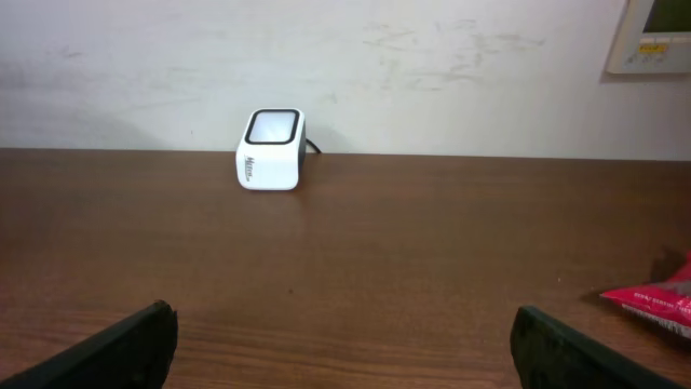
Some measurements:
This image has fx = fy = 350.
How far should I advance the hand so its fingertips are level with the red packet at pixel x=658, y=303 (centimetres)? Format: JSON
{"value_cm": 14.3}
Which direction and how far sideways to align the fingertips with the red packet at pixel x=658, y=303 (centimetres)? Format: JSON Use signs: + is right.
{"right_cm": 24.7}
